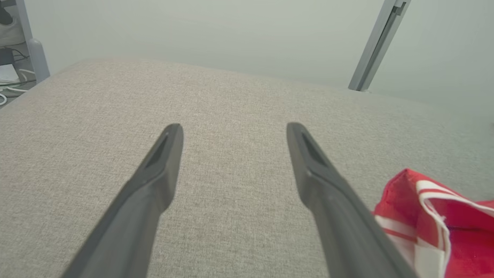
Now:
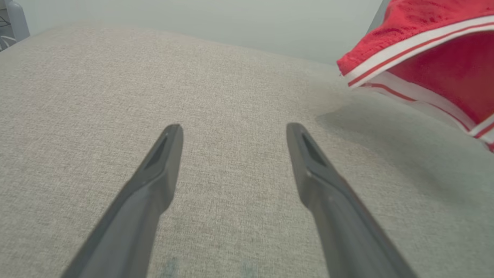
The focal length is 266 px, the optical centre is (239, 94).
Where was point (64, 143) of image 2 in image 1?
[99, 168]
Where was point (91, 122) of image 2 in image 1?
[119, 149]
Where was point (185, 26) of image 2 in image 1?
[192, 54]
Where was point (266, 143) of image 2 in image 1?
[272, 161]
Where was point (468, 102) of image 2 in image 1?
moved
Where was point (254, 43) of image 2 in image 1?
[258, 67]
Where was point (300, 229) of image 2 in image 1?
[305, 235]
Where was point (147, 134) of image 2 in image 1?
hidden
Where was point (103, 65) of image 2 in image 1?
[125, 97]
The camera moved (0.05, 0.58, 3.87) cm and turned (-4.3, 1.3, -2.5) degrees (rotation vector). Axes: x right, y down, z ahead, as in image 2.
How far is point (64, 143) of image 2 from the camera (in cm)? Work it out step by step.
Same point in image 1: (99, 168)
Lens distortion: small
Corrected for the turn = (99, 168) rotated by (4.3, -1.3, 2.5) degrees = (91, 141)
Parallax in x = 91 - 64 = 27 px
Pixels from centre = 91 - 239 = -148 px
Depth = (focal length * move right - pixels from centre * move ahead) / parallax = (266 * 0.05 - (-148) * 3.87) / 27 = (13.3 - (-572.76)) / 27 = 586.06 / 27 = 21.7 cm
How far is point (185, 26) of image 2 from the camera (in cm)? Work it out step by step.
Same point in image 1: (192, 54)
Lens distortion: small
Corrected for the turn = (192, 54) rotated by (4.3, -1.3, 2.5) degrees = (187, 31)
Parallax in y = 31 - 26 = 5 px, too small to triangulate
Depth ≈ 71.3 cm
